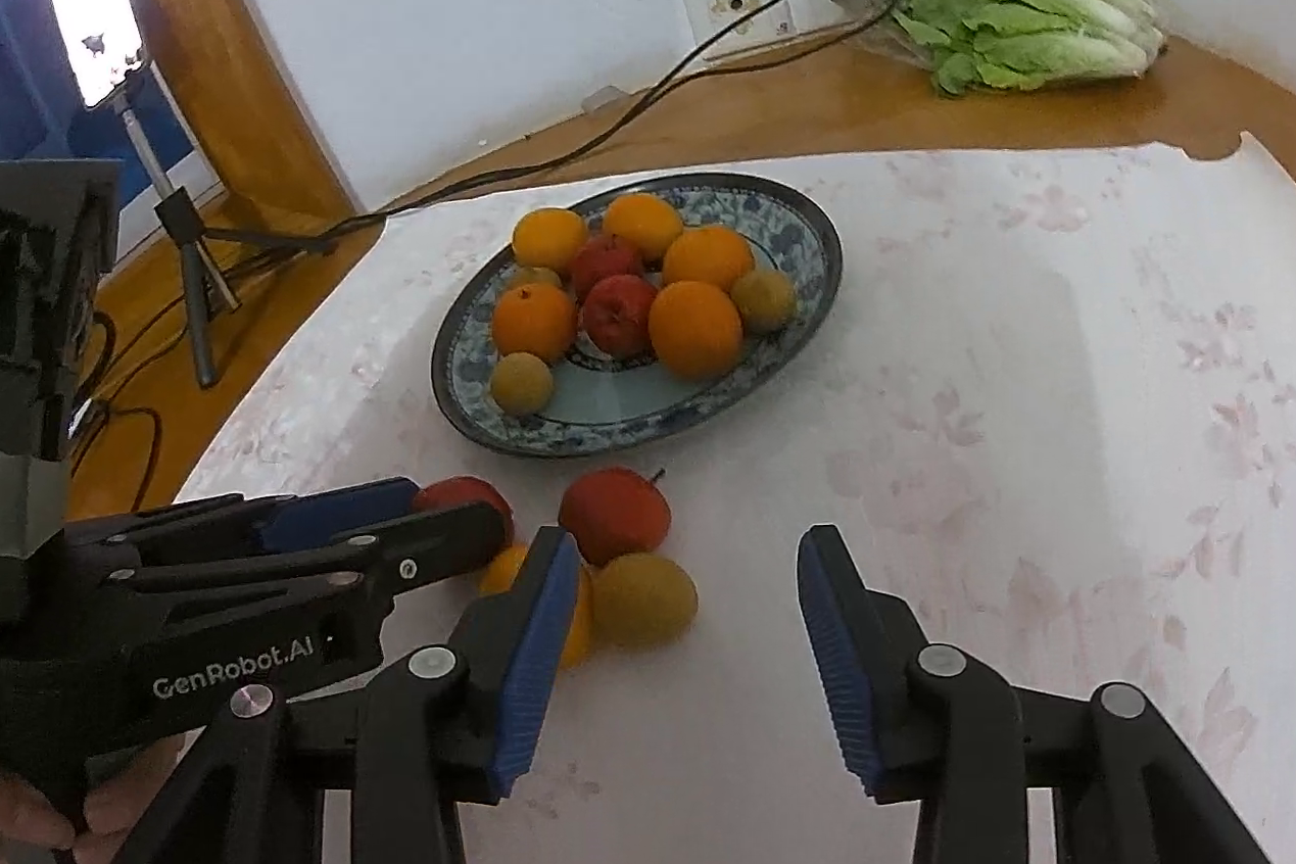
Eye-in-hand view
Width of the orange at (692, 315) please. Report lengths in m. Tell me briefly. 0.032 m or so.
The small yellow fruit at (523, 383): how wide? Report lengths in m. Tell me briefly. I'd estimate 0.024 m.
nearer the camera? the bagged lettuce or the blue-patterned plate
Tell me briefly. The blue-patterned plate, it seems.
Camera-to-orange at (692, 315) range? Report lengths in m. Tell me briefly. Estimated at 0.208 m.
